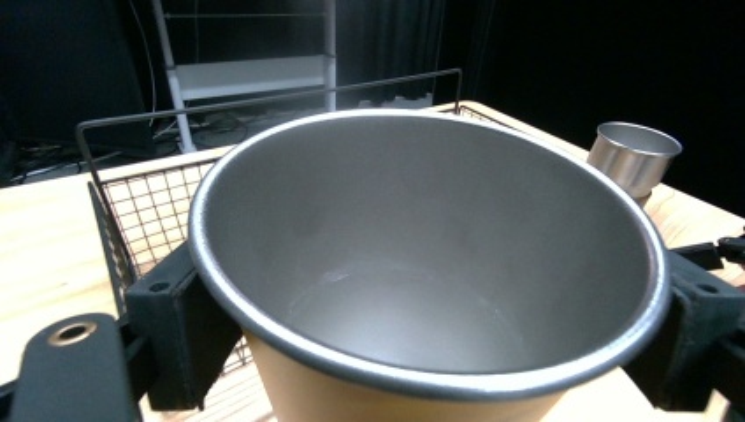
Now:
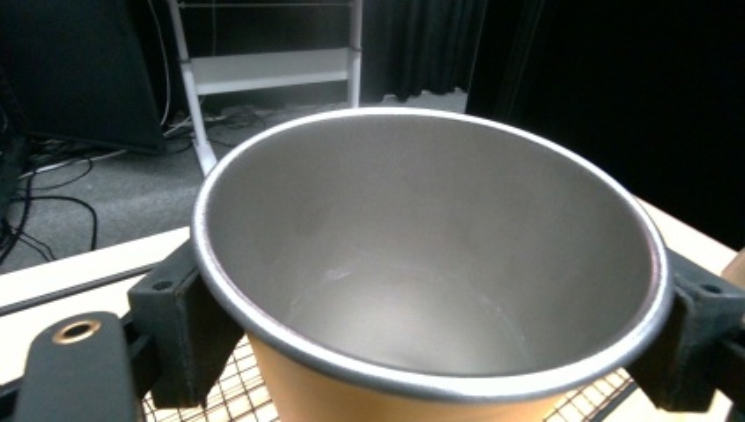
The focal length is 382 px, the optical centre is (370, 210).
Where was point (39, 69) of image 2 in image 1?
[31, 77]
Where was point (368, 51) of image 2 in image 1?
[342, 58]
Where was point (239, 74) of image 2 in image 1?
[222, 80]
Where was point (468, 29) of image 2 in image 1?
[435, 37]
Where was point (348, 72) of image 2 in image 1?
[325, 78]
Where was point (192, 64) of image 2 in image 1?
[177, 70]
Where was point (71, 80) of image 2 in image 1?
[62, 85]
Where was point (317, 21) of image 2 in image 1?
[293, 32]
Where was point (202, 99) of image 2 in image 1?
[187, 104]
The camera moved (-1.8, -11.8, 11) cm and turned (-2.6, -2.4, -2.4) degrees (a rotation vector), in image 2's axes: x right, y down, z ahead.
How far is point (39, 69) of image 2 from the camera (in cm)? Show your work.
Same point in image 1: (31, 77)
Lens distortion: small
Without the rotation = (31, 77) rotated by (2.6, 2.4, 2.4) degrees = (59, 49)
Parallax in x = 59 − 39 = 20 px
Pixels from centre = 59 − 370 = -311 px
Depth = (focal length × move right − pixels from centre × move ahead) ÷ parallax = (382 × (-1.8) − (-311) × 11) ÷ 20 = (-687.6 − (-3421)) ÷ 20 = 2733.4 ÷ 20 = 136.7 cm
